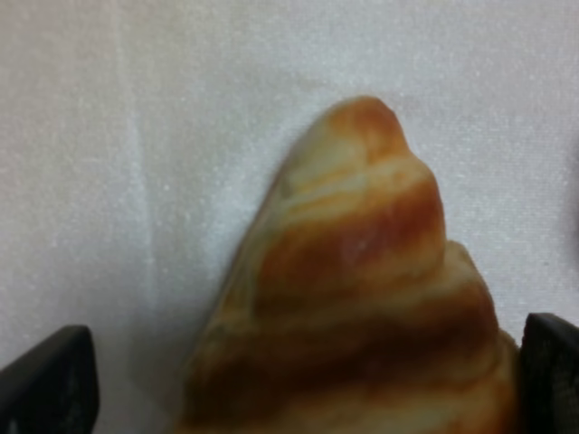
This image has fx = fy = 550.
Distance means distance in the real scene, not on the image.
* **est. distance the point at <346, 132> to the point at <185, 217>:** 0.045 m
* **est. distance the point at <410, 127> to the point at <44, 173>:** 0.088 m
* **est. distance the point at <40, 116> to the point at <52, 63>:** 0.012 m
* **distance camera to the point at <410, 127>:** 0.135 m
